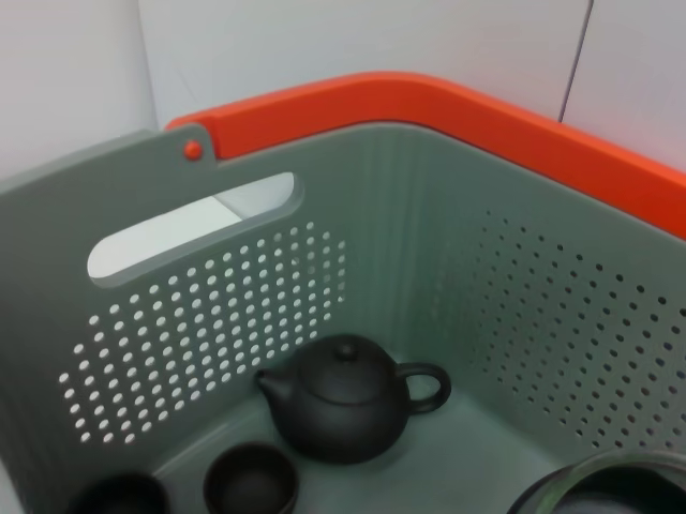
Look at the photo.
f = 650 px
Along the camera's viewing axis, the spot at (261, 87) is 48.5 centimetres out.
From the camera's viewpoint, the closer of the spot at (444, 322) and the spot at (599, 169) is the spot at (599, 169).
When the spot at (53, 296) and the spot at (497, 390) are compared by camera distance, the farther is the spot at (497, 390).
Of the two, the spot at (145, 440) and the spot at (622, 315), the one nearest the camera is the spot at (622, 315).
